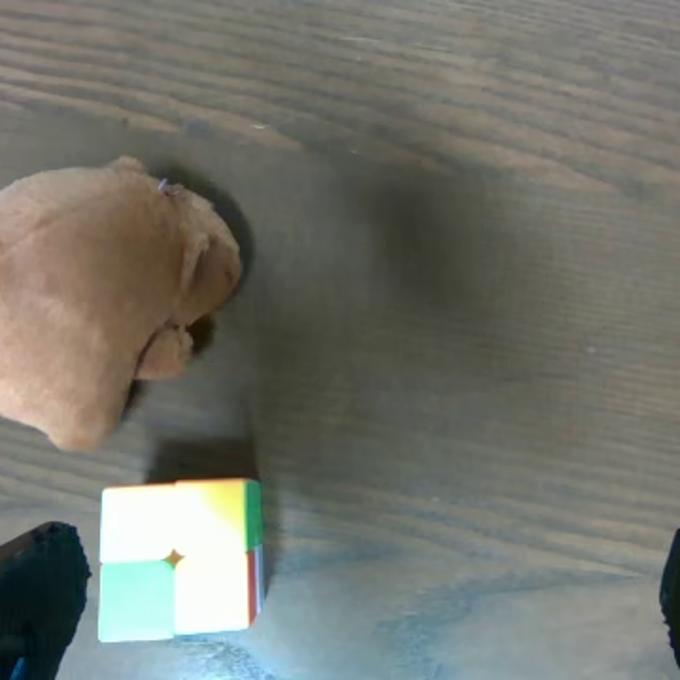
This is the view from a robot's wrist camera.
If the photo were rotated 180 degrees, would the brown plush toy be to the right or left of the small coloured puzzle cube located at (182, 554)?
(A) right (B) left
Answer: (A) right
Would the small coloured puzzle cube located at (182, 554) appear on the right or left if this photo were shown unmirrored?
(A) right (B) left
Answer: (B) left
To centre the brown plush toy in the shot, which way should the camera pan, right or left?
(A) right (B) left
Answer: (B) left
